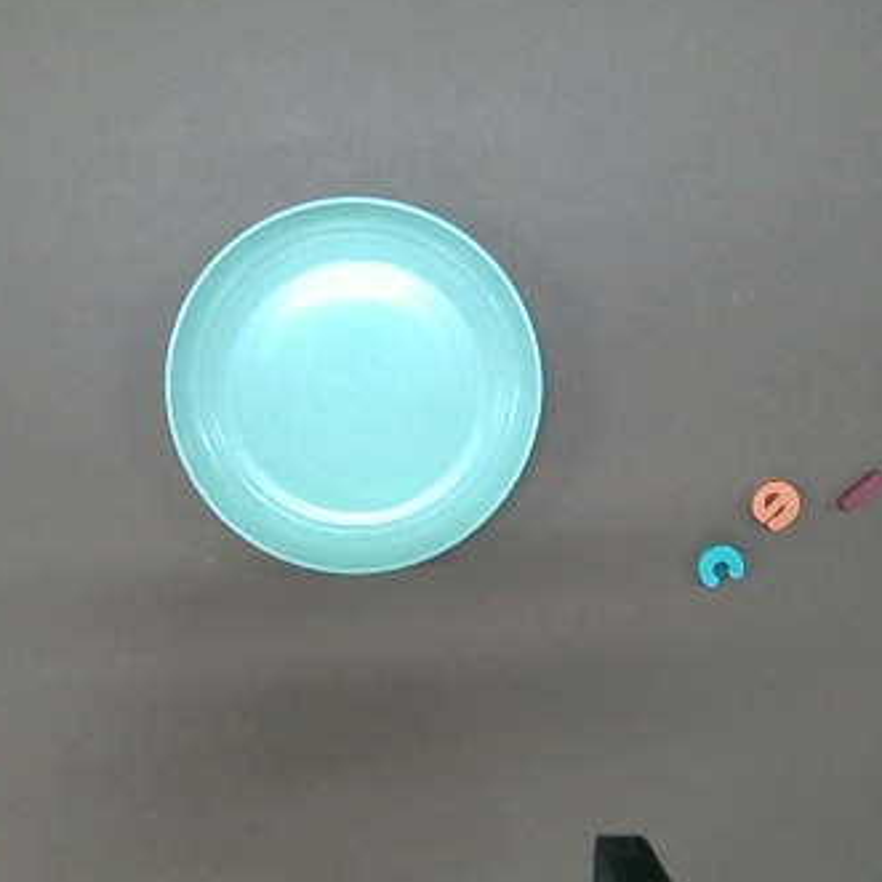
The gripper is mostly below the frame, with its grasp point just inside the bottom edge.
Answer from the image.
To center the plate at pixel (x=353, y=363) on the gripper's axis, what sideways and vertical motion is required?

0.007 m to the right and 0.083 m up.

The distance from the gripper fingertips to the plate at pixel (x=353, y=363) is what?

0.410 m.

